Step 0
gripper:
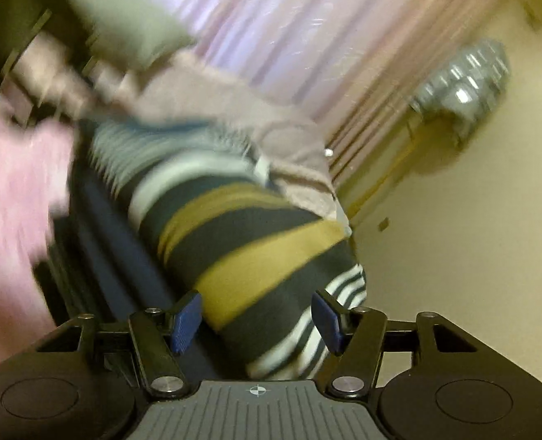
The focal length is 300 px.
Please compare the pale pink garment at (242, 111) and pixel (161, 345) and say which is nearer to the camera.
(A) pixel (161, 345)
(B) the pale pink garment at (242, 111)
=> A
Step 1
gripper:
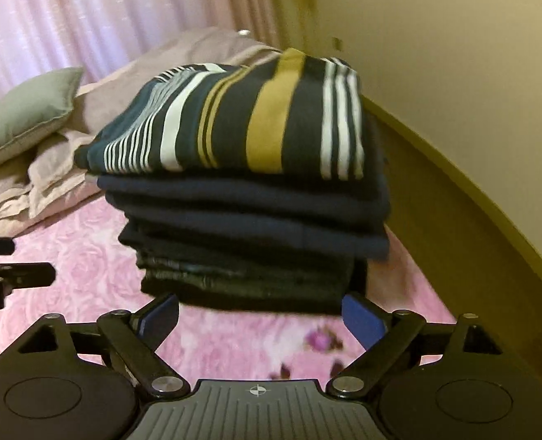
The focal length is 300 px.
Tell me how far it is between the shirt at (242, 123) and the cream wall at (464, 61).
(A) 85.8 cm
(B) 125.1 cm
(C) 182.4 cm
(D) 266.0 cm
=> B
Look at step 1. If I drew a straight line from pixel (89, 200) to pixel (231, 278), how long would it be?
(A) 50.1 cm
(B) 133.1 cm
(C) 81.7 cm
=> A
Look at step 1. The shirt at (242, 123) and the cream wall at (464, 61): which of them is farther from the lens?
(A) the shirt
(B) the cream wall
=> B
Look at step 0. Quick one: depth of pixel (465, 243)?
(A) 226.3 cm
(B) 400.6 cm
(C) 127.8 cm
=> C
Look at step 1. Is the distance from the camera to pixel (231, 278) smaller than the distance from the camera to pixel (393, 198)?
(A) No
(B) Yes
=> B
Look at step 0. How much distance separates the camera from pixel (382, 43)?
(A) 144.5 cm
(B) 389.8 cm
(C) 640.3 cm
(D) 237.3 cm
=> A
